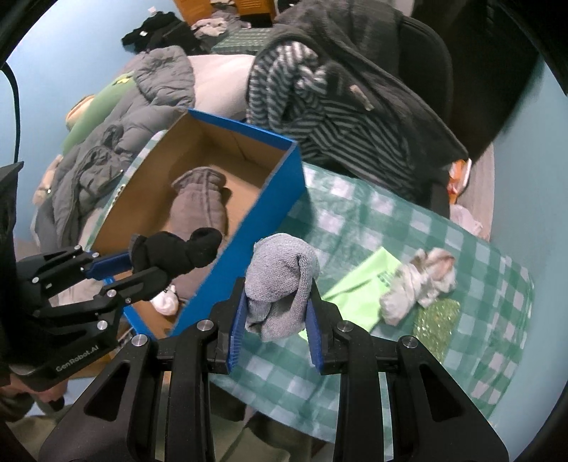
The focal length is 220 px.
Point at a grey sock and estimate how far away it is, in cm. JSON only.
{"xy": [283, 268], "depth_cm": 10.3}
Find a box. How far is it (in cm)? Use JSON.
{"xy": [261, 162], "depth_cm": 35.2}
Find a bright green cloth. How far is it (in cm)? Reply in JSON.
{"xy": [358, 292], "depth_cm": 27.6}
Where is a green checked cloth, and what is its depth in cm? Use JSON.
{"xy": [346, 217], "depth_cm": 31.4}
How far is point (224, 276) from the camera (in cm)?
25.1
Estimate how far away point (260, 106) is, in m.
0.460
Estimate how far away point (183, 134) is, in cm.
34.0
